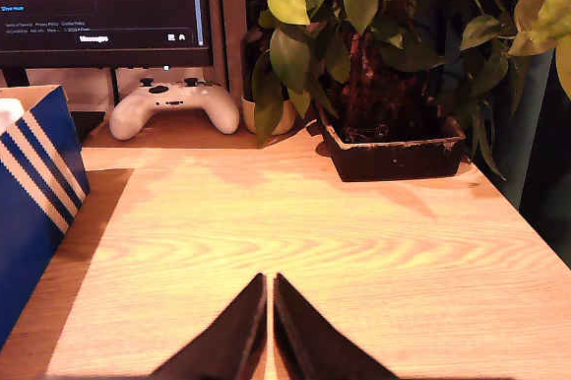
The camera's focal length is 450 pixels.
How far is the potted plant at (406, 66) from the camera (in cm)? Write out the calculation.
Actual size ≈ 26.2 cm
Edge pixels: (255, 66), (527, 66)
Size in pixels = 527 − 255 = 272 px
Distance = focal length × actual size ÷ size in pixels = 450 × 26.2 ÷ 272 = 43.3 cm
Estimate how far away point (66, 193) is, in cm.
39.2
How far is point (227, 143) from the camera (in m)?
0.540
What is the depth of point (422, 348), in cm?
27.6
